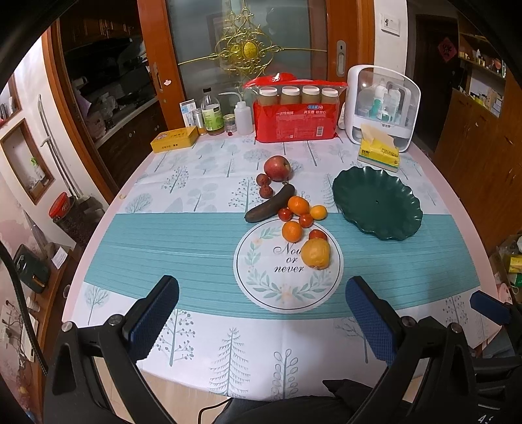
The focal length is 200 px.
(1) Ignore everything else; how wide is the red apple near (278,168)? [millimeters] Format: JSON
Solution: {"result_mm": 67}
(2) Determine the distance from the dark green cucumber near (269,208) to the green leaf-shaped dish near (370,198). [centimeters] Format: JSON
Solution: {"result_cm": 25.4}
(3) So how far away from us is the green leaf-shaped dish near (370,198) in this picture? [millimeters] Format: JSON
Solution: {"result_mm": 435}
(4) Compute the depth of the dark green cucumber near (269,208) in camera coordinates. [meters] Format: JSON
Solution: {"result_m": 0.413}
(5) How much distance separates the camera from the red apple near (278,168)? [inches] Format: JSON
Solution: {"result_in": 18.4}
